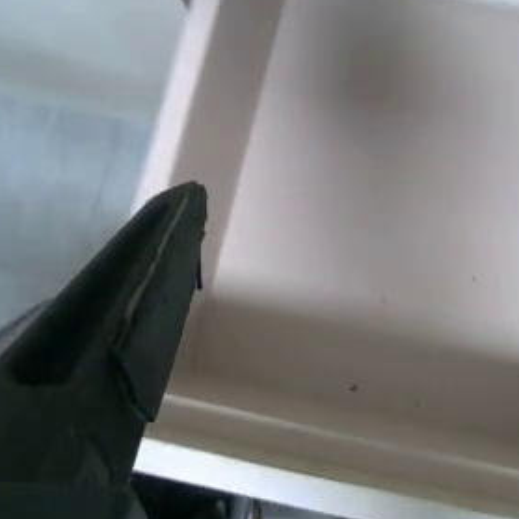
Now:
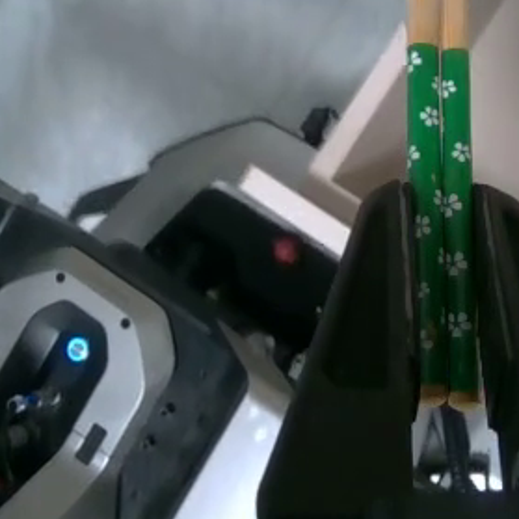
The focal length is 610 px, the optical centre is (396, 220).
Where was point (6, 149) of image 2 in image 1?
out of view
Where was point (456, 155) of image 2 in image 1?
moved
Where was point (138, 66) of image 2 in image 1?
out of view
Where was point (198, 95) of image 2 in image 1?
out of view
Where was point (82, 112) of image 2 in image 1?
out of view
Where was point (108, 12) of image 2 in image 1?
out of view
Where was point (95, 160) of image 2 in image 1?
out of view
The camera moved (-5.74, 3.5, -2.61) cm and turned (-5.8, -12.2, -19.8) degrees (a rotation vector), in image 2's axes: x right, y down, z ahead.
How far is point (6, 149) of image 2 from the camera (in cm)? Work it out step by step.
Match in image 1: out of view, so can't triangulate
Estimated depth ≈ 108.2 cm
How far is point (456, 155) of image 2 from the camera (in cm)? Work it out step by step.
Match in image 1: it moved, so can't triangulate
Estimated depth ≈ 12.5 cm
